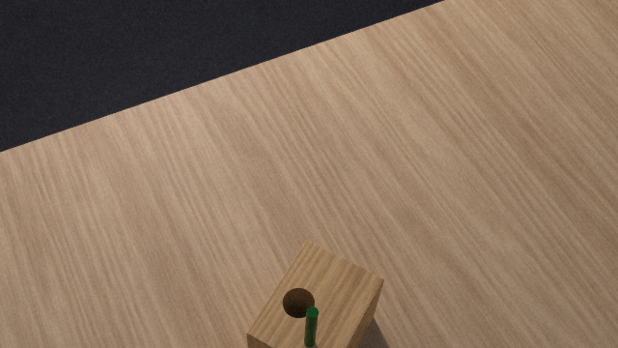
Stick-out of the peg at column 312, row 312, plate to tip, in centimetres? Around 4.4 centimetres
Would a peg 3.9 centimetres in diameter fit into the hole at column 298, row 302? No
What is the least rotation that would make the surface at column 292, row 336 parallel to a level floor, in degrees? Around 0°
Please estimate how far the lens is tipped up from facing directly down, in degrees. Around 34°
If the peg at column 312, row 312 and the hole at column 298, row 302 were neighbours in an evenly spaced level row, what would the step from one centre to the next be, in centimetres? Around 2.4 centimetres
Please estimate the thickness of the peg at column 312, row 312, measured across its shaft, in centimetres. Around 0.6 centimetres
